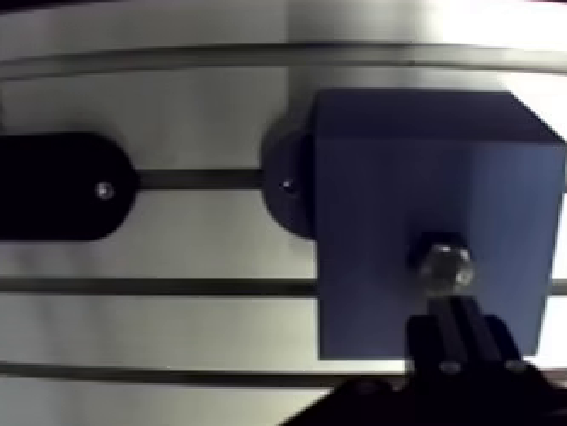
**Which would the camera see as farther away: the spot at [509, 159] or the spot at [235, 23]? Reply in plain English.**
As for the spot at [509, 159] and the spot at [235, 23], the farther away is the spot at [235, 23].

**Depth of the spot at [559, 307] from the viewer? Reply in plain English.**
The estimated depth of the spot at [559, 307] from the camera is 27.6 cm.

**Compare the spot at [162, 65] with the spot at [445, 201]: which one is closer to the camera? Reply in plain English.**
Weighing the spot at [162, 65] against the spot at [445, 201] for camera distance, the nearer is the spot at [445, 201].

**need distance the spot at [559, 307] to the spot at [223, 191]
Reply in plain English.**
The spot at [223, 191] lies at a distance from the spot at [559, 307] of about 15.8 cm.

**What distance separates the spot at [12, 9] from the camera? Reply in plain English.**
Looking through the camera, the spot at [12, 9] is about 24.1 cm away.

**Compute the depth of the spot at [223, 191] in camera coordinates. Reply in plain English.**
Measured from the camera, the spot at [223, 191] is 26.5 cm away.

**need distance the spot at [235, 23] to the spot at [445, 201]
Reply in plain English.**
From the spot at [235, 23] to the spot at [445, 201] it is 10.8 cm.

